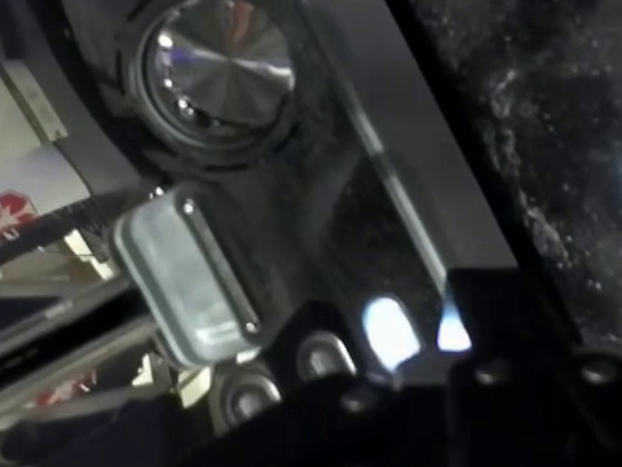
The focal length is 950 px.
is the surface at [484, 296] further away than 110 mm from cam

Yes.

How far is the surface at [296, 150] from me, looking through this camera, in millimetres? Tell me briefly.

Around 197 mm.

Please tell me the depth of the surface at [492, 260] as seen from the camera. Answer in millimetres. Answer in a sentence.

The depth is 211 mm.

